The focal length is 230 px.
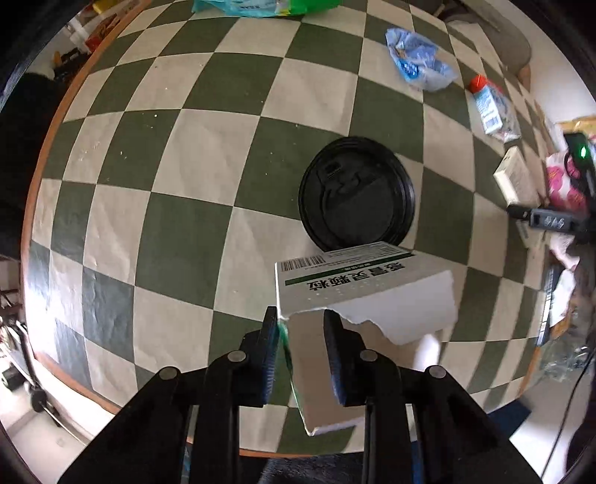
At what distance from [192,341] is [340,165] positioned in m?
0.18

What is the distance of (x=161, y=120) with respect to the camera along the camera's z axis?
14.9 centimetres

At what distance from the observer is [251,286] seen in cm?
16.0

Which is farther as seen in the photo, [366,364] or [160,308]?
[160,308]

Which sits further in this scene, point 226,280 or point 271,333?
point 226,280

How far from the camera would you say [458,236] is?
0.583 feet

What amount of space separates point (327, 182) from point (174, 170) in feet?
0.40

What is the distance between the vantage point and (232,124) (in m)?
0.16

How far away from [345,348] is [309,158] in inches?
5.40

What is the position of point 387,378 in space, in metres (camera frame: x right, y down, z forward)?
(0.029, 0.041, 0.063)

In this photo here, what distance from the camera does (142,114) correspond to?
0.479 ft

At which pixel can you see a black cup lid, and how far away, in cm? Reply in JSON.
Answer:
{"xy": [355, 194], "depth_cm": 16.2}

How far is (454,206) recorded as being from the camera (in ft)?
0.58

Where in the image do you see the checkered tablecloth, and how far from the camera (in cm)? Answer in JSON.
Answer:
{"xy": [178, 208], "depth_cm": 15.3}

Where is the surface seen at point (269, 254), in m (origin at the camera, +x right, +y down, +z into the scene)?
(-0.022, 0.001, 0.161)

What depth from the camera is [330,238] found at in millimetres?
166

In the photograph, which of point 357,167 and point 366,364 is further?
point 357,167

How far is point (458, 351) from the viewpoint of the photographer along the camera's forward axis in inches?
7.04

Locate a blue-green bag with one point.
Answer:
(260, 7)

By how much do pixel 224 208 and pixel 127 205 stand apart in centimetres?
9.0
